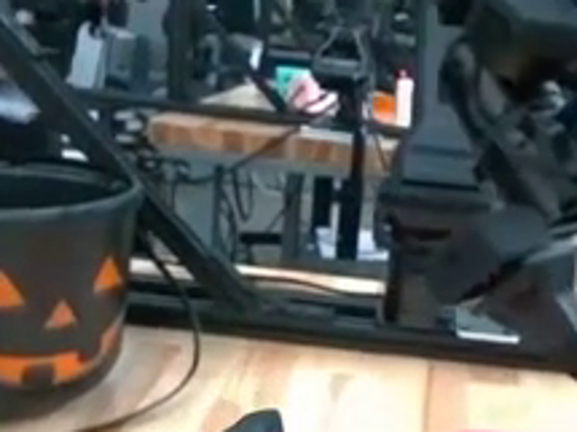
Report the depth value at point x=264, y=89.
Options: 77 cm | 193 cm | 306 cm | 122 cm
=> 193 cm
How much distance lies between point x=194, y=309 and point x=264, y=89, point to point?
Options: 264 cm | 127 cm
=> 127 cm
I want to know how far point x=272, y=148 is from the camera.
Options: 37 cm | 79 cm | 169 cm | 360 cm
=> 169 cm
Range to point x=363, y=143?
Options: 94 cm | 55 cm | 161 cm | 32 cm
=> 161 cm
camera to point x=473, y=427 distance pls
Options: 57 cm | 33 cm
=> 57 cm
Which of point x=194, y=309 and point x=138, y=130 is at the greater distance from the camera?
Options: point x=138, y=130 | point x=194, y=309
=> point x=138, y=130
